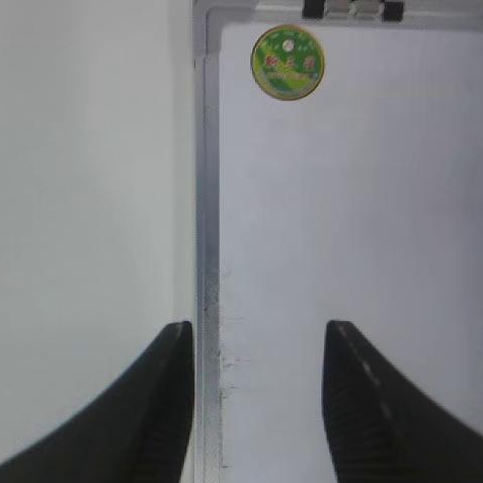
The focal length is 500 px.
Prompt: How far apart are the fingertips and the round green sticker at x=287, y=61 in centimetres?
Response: 29.3 cm.

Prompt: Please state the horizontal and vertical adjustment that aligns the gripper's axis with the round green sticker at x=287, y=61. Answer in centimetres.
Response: Right: 2.2 cm; up: 5.7 cm.

